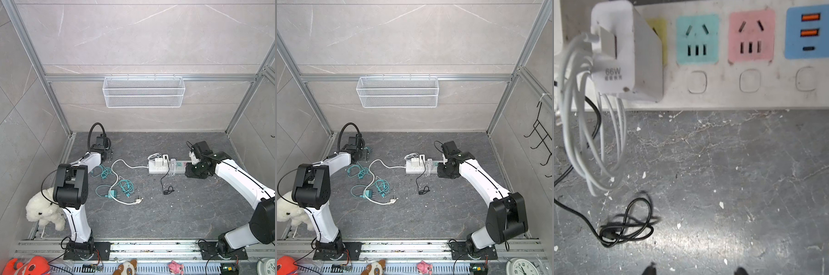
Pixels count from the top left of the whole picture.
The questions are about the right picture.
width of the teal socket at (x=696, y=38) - 34 mm
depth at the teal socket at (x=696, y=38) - 170 mm
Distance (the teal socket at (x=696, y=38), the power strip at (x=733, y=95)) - 51 mm
